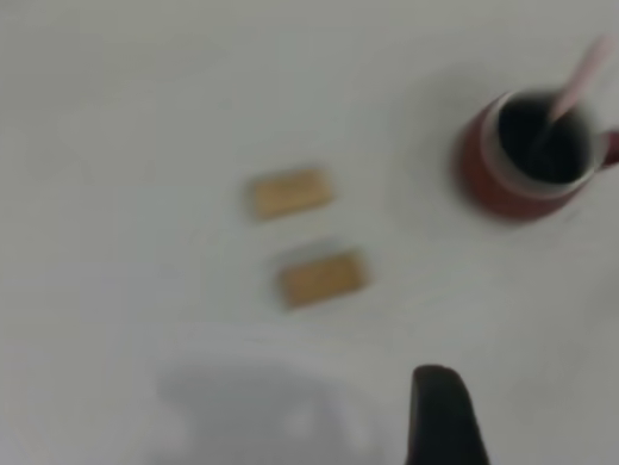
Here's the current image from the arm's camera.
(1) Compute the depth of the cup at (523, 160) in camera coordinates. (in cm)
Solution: Depth: 53.5 cm.
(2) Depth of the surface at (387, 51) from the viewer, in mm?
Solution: 614 mm.
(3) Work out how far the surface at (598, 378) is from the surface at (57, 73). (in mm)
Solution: 489 mm
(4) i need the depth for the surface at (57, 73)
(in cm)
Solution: About 59.8 cm from the camera.
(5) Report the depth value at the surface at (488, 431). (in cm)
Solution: Maybe 54.7 cm.
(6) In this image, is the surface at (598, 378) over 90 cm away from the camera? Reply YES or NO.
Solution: NO
